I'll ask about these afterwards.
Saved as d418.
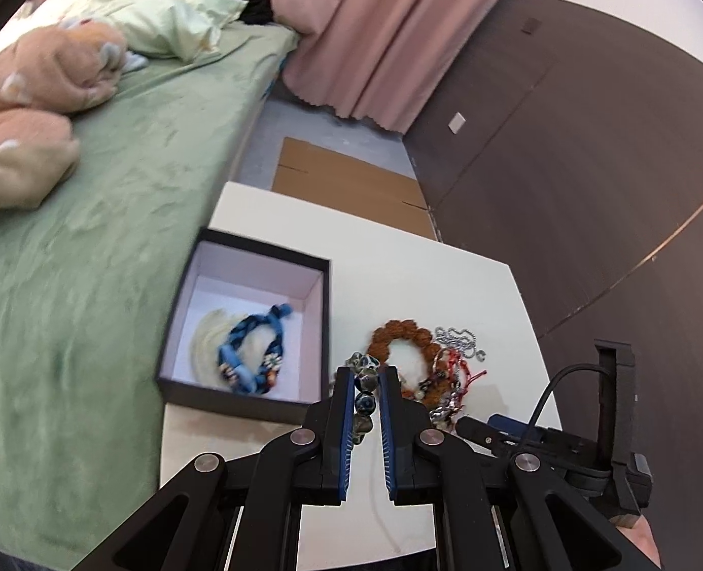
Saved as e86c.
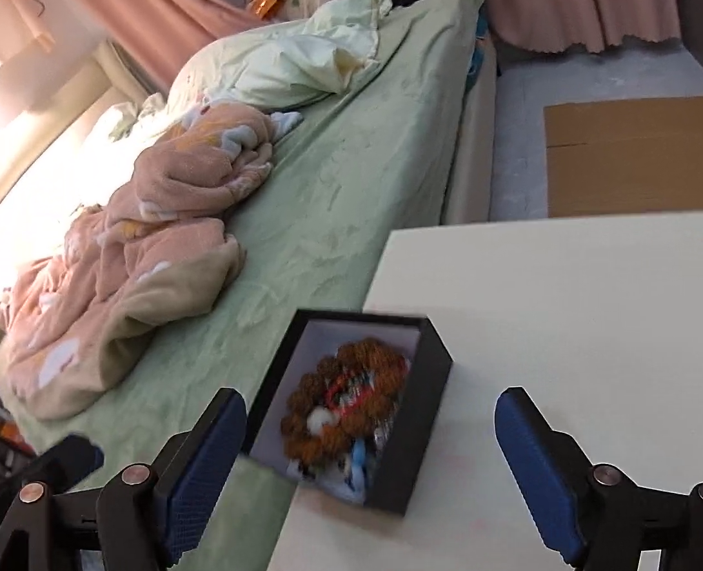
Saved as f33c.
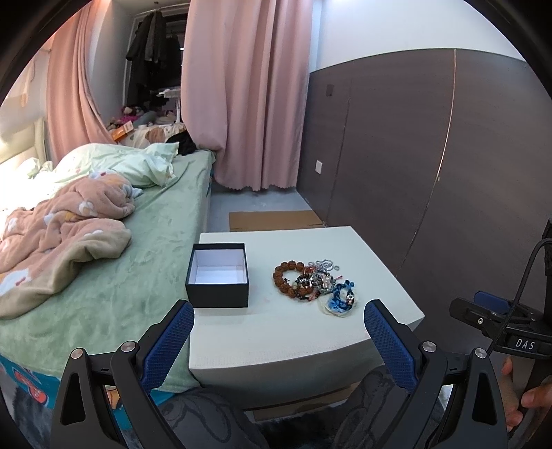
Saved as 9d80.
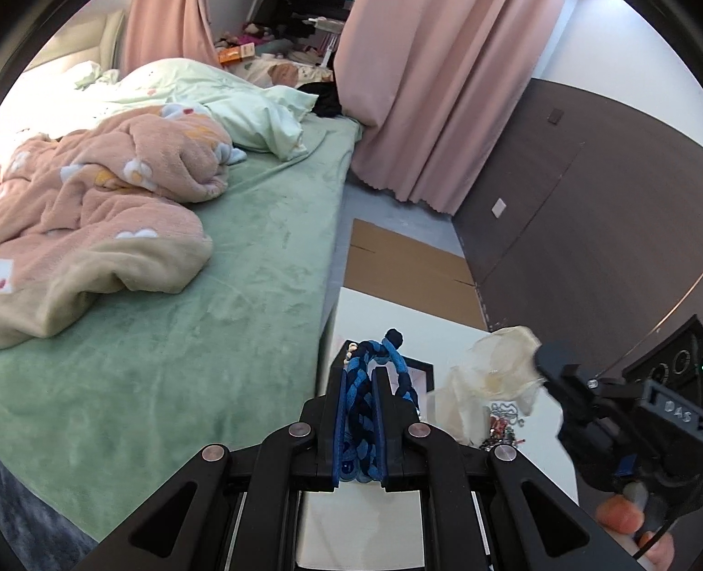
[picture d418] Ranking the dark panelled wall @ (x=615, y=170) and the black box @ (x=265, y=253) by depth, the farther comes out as the dark panelled wall.
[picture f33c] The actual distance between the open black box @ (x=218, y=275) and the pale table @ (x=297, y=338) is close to 20.1 centimeters.
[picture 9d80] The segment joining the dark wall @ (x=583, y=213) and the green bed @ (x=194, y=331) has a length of 117.9 centimeters.
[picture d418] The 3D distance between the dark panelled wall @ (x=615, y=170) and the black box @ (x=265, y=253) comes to 85.5 centimeters.
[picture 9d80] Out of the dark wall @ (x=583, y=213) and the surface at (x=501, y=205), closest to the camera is the dark wall @ (x=583, y=213).
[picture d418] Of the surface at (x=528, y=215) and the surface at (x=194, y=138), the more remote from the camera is the surface at (x=528, y=215).
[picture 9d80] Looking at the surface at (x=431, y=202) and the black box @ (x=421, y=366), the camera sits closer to the black box @ (x=421, y=366).
